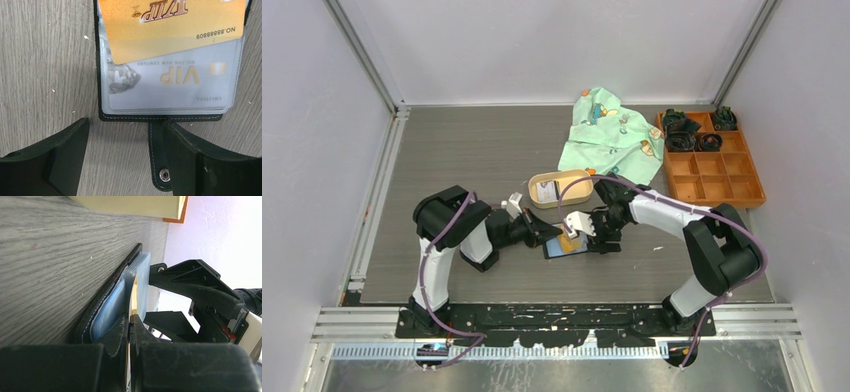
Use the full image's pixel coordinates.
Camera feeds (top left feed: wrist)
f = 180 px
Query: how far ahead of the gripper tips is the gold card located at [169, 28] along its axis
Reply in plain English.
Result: Depth-wise, along the approach, the gold card located at [169, 28] lies in front of the fingers by 2.2cm.
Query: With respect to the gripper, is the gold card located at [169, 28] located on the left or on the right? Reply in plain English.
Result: The lateral correction needed for the gold card located at [169, 28] is to the right.
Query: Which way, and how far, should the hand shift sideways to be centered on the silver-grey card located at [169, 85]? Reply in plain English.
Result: The sideways correction needed to align the end effector with the silver-grey card located at [169, 85] is 3.2cm right.
